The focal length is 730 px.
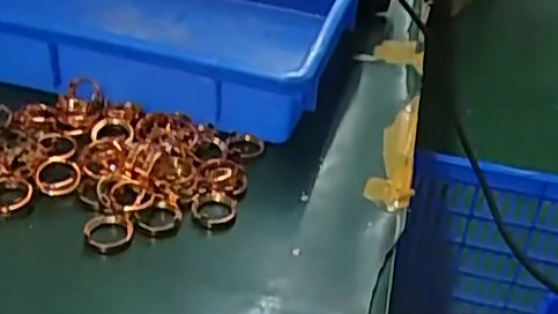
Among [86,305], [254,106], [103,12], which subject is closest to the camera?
[86,305]

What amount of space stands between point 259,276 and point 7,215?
0.151 metres

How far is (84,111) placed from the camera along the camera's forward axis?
19.57 inches

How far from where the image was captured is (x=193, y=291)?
401 millimetres

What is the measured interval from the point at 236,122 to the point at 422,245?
2.405 feet

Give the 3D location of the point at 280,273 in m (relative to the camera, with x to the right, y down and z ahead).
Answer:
(0.001, 0.066, 0.413)

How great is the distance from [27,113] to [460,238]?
817 mm

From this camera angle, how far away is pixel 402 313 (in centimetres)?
124.0

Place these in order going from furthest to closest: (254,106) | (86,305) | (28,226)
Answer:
(254,106) → (28,226) → (86,305)

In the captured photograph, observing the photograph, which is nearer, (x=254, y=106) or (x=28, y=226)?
(x=28, y=226)

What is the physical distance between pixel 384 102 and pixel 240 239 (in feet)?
0.662

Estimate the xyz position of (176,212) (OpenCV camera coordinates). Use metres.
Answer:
(-0.062, 0.034, 0.439)

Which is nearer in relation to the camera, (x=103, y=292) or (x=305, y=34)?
(x=103, y=292)

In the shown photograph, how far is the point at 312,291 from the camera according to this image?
403 mm

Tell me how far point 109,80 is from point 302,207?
0.537 ft

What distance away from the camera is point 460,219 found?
3.718ft

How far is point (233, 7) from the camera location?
0.666 meters

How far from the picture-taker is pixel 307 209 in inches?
18.23

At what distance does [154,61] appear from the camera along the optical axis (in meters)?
0.482

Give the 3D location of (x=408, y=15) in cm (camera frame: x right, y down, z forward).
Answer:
(11.6, -12.7, 65.0)

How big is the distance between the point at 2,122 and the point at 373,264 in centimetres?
25.9

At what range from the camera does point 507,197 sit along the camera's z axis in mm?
1099

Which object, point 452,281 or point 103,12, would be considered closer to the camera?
point 103,12
